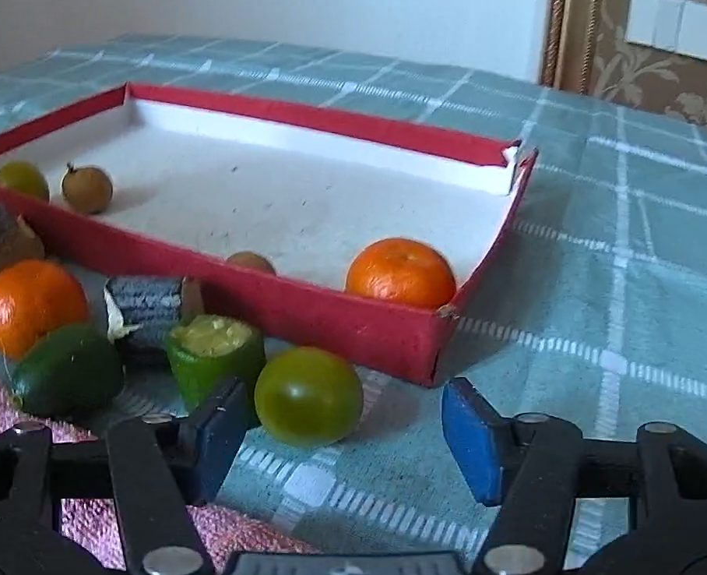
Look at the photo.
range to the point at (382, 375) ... 22.2 centimeters.
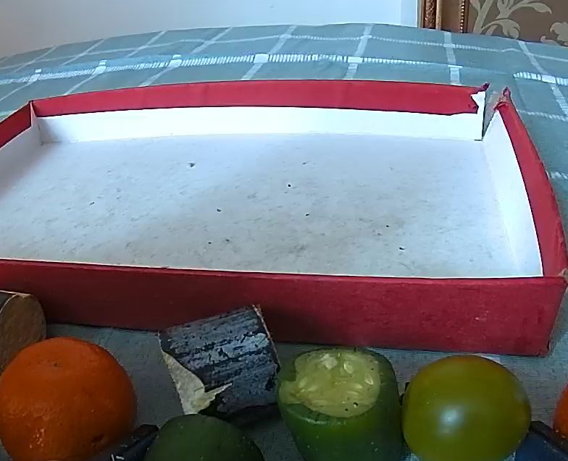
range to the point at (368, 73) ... 45.8 centimeters.
